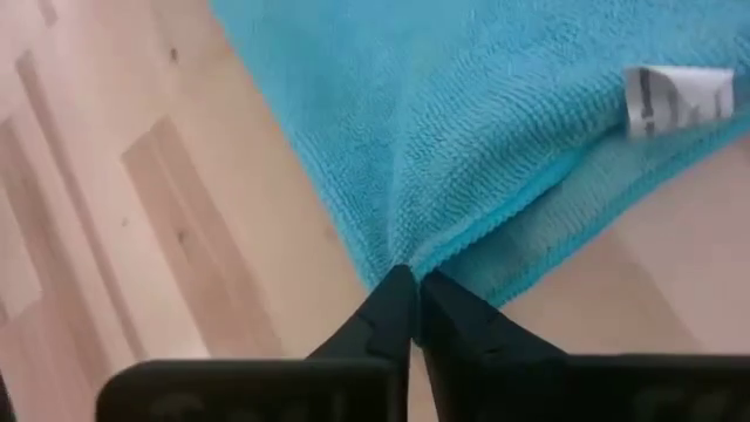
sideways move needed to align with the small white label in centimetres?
right by 7.5
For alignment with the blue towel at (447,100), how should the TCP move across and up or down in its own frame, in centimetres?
right by 1.4, up by 4.6
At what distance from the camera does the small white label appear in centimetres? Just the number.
10.6
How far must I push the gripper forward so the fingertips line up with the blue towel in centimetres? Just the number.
4.2
